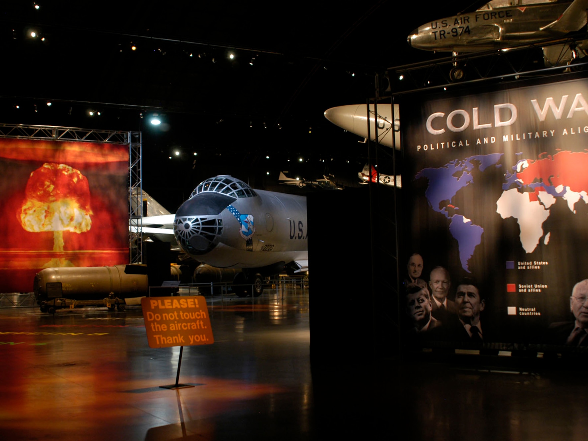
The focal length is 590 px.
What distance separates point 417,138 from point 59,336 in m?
9.30

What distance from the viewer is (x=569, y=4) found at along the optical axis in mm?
11260

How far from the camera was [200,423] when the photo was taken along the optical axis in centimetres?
547

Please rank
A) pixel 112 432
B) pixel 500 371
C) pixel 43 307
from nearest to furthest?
pixel 112 432, pixel 500 371, pixel 43 307

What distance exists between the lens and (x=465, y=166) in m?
9.23

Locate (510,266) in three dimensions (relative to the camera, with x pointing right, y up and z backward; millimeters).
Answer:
(3207, -679, -8735)

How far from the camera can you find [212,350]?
10.7 m

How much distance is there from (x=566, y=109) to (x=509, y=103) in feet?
2.67

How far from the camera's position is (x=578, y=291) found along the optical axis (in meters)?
8.31

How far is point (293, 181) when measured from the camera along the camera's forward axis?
41.3 metres

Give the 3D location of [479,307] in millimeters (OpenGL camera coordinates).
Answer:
(2785, -1308, -8871)

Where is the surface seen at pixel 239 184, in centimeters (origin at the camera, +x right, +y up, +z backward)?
(-212, 138, -2276)

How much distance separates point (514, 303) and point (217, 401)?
15.4 ft

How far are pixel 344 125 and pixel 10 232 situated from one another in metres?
16.4

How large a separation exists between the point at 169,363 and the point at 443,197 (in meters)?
5.09

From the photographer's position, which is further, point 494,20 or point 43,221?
point 43,221

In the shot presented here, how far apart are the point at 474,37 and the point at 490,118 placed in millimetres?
2927

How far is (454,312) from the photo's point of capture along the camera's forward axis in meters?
9.05

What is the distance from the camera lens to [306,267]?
27.0 meters

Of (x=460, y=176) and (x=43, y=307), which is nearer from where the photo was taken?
(x=460, y=176)

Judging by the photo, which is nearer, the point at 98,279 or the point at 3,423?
the point at 3,423

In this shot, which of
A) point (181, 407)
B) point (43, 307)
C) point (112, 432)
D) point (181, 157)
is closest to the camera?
point (112, 432)

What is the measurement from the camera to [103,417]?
5.72 metres
